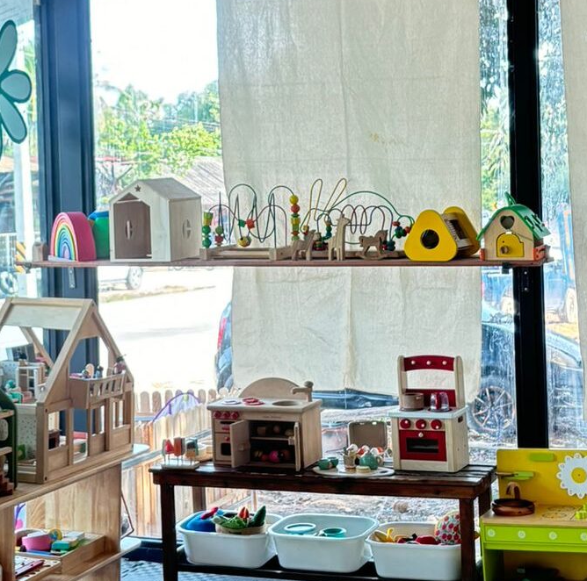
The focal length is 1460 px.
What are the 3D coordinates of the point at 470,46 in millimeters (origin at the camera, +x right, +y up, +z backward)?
(567, 778, -4795)

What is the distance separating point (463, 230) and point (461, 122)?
0.41 meters

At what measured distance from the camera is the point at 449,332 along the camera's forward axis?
487cm

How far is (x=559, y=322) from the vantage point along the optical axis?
486 cm

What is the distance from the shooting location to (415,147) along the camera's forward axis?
4.86 m

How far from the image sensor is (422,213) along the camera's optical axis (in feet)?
15.0

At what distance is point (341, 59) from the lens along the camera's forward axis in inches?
194

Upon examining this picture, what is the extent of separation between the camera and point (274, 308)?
5057mm

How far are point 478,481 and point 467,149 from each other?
110cm

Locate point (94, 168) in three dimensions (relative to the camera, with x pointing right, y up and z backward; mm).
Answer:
(-728, 443, -5380)

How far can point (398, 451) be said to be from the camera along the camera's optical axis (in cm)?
461

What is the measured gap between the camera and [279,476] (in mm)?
4689

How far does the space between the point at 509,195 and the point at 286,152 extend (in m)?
0.76

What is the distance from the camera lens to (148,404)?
5.33 meters

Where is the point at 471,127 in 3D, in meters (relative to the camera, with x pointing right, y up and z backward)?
(0.57, 0.52, -4.80)

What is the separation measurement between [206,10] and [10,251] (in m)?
1.08

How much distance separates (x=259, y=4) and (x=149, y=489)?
180 cm

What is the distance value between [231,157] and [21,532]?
4.82ft
